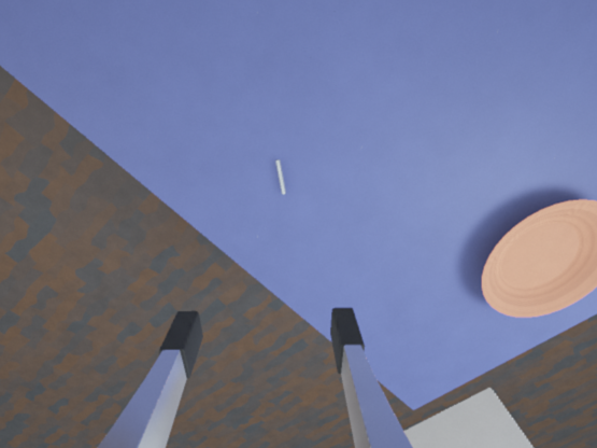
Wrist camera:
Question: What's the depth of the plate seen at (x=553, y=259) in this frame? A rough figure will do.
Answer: Roughly 0.43 metres

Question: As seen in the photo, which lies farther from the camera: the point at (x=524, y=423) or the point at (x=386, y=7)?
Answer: The point at (x=524, y=423)

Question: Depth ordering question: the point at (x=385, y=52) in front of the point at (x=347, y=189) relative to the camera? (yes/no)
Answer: Yes

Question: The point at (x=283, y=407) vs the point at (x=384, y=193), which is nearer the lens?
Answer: The point at (x=384, y=193)

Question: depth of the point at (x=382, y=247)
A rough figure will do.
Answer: Roughly 0.41 metres

